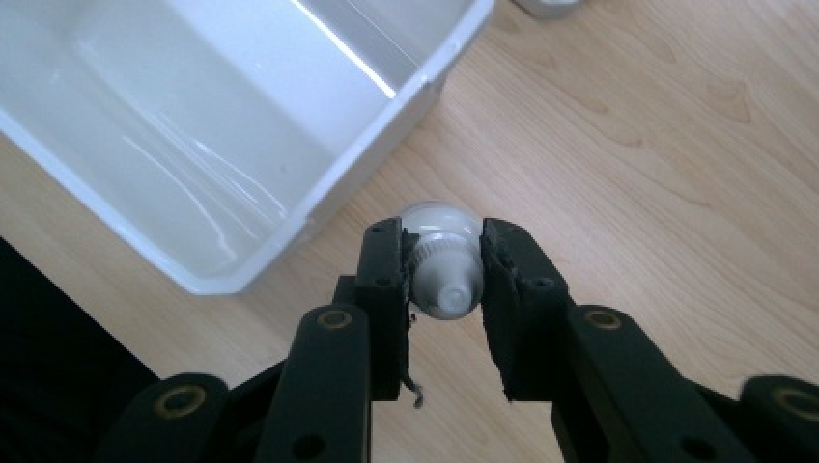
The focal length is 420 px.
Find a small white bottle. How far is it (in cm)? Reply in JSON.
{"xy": [445, 257], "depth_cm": 9.5}
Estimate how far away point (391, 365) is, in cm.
8.0
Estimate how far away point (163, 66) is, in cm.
28.6
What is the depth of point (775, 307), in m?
0.289
